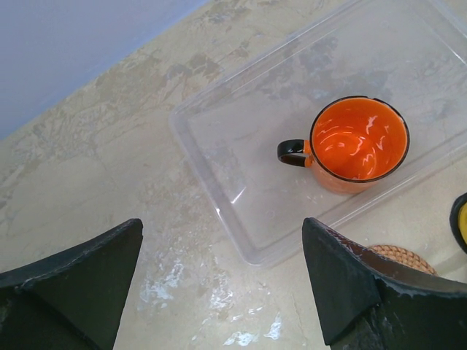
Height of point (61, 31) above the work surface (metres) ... 0.079
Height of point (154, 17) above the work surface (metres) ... 0.019
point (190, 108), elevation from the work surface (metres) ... 0.000
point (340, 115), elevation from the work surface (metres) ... 0.063
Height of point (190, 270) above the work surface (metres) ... 0.000
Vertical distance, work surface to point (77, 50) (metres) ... 0.045
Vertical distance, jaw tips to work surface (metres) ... 0.208
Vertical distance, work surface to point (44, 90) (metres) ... 0.023
